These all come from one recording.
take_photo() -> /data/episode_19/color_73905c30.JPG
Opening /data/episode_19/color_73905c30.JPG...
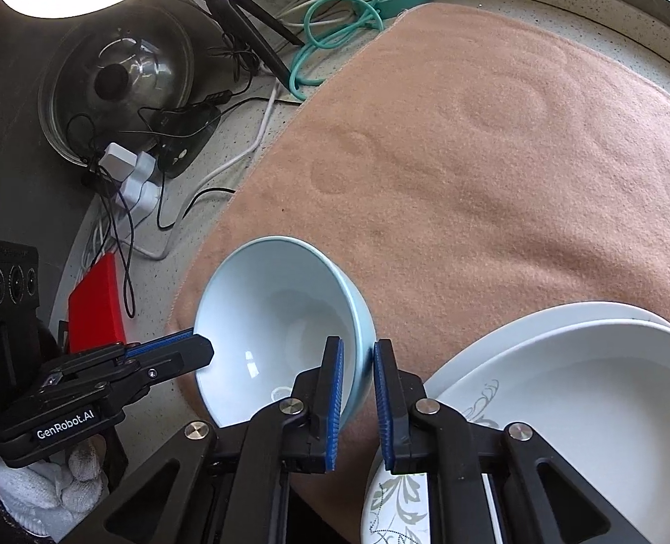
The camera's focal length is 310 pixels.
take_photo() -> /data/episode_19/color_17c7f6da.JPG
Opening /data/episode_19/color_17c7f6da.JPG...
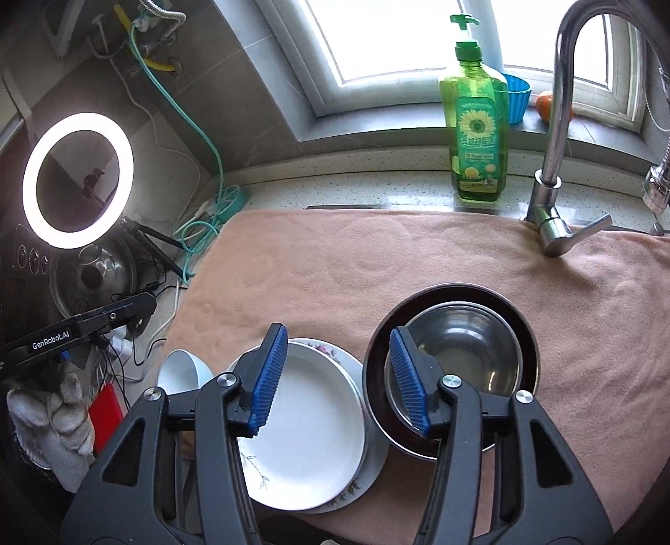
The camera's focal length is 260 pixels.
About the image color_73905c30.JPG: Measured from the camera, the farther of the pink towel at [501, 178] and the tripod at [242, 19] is the tripod.
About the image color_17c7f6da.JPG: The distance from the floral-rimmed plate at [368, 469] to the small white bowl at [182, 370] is 28.4 cm.
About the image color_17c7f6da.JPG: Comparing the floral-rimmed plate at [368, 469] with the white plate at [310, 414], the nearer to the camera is the floral-rimmed plate.
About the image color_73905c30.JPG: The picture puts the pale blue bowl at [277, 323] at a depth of 17.3 cm.
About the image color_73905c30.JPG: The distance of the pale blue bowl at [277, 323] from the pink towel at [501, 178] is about 15.9 cm.
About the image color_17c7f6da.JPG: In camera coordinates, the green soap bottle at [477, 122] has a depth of 24.8 cm.
